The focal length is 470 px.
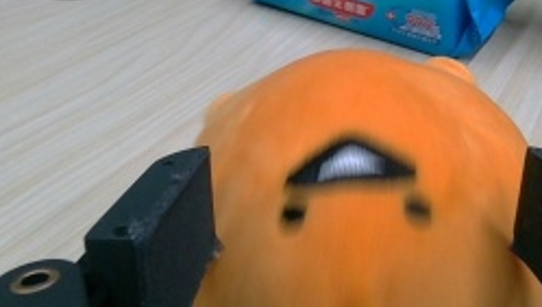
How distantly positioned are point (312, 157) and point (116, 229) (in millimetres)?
45

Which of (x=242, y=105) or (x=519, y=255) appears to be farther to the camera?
(x=242, y=105)

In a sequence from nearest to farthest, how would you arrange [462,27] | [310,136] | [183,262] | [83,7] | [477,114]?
[183,262] < [310,136] < [477,114] < [462,27] < [83,7]

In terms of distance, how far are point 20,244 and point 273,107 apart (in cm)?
16.1

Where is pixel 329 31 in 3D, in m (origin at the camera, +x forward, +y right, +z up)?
(0.376, 0.048, 0.098)

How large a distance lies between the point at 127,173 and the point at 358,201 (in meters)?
0.192

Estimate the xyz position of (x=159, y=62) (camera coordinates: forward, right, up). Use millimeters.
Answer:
(348, -78, 66)

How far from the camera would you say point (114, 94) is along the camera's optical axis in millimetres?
318

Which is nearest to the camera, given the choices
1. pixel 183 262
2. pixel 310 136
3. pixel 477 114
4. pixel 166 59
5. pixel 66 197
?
pixel 183 262

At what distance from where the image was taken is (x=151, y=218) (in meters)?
0.073

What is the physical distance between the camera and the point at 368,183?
0.309 ft

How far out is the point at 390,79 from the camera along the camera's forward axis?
12.9 cm

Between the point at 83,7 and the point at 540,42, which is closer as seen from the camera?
the point at 540,42

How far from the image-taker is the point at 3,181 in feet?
0.855

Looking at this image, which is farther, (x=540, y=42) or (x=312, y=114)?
(x=540, y=42)

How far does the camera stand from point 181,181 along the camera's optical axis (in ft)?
0.276

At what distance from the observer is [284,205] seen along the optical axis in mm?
97

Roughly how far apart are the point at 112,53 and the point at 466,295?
32.7 cm

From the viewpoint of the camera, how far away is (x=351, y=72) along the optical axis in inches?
5.18

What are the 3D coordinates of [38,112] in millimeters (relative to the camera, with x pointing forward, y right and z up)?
(306, -141, 25)

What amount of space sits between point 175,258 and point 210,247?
1.8 centimetres

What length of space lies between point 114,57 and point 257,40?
105mm

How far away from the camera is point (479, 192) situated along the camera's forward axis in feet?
0.330
